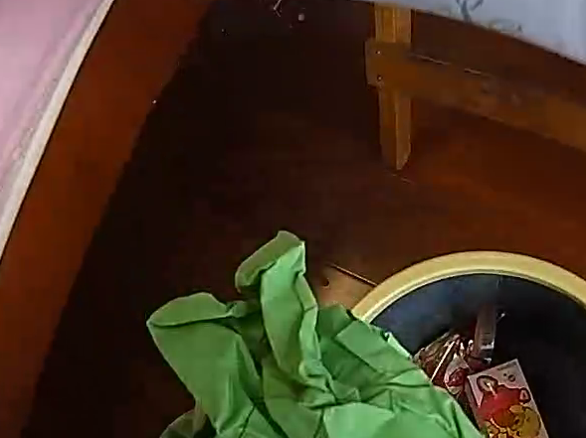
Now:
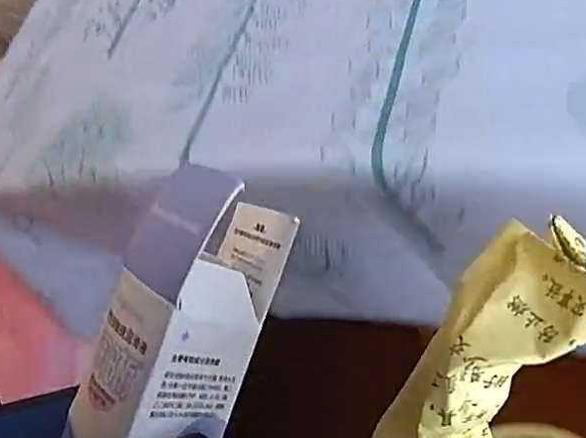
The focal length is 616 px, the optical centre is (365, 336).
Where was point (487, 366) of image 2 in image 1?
moved
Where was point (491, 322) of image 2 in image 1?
moved
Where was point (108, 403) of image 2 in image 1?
moved
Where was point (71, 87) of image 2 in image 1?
out of view
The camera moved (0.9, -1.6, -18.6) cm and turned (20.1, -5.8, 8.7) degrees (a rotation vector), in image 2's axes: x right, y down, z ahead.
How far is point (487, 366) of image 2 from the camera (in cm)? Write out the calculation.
Same point in image 1: it moved, so can't triangulate
Estimated depth: about 11.4 cm
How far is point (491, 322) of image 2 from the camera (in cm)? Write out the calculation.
Same point in image 1: it moved, so can't triangulate
Estimated depth: about 11.3 cm
